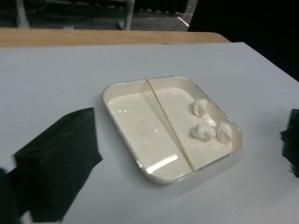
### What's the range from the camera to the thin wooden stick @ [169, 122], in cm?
28 centimeters

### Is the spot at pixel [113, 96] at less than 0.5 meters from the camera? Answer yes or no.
yes

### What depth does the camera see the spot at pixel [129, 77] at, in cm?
33 centimeters

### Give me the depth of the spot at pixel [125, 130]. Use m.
0.25 meters

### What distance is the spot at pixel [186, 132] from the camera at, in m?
0.27 meters

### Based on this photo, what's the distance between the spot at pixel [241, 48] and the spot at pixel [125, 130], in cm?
44 centimeters

